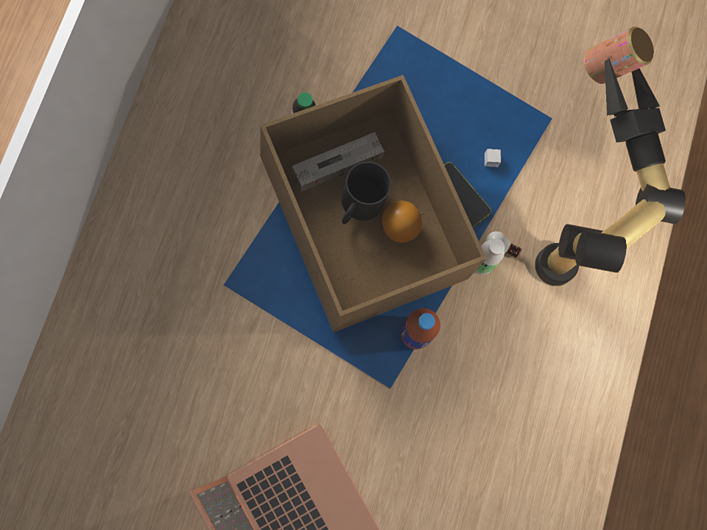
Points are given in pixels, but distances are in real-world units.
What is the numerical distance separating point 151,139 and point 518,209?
2.550 feet

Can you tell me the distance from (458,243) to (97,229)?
724 mm

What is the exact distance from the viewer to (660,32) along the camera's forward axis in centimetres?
222.2

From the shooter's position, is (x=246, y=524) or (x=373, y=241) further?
(x=373, y=241)

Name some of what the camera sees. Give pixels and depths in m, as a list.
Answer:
- bottle (491, 255): 1.938 m
- cube (493, 157): 2.079 m

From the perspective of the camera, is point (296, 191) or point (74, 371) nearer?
point (74, 371)

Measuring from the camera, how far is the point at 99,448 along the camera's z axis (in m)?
1.893

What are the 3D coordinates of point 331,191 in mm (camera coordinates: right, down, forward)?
(-46, -151, 2055)

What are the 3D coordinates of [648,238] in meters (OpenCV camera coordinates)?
(0.623, -0.057, 2.101)

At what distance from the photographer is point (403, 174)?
6.819ft

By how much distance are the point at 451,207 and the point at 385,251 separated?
17.7cm

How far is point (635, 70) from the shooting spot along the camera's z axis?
1.890m

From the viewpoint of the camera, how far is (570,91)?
85.30 inches

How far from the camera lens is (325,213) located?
2.043m

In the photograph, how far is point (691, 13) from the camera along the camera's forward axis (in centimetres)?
224.1

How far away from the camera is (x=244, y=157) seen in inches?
81.15

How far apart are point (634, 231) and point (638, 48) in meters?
0.339

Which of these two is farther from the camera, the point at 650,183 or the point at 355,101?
the point at 355,101
